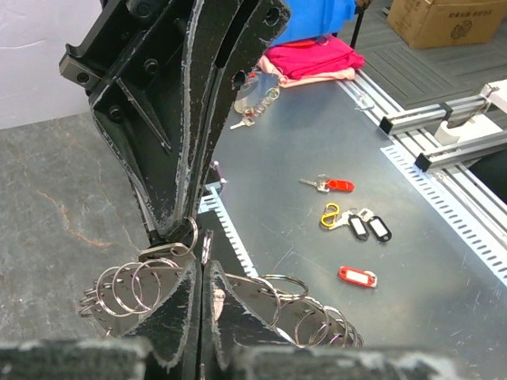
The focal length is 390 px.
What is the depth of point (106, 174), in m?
0.691
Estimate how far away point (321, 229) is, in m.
0.622
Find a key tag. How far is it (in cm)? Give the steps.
Location: (357, 277)
Opposite edges: (338, 272), (376, 281)
Apparent size = sqrt((376 - 338)**2 + (281 - 272)**2) = 39 px
Physical size ~ 5.4 cm
Distance = focal length * physical size / apparent size = 390 * 5.4 / 39 = 54.0 cm
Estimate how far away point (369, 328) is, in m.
0.519
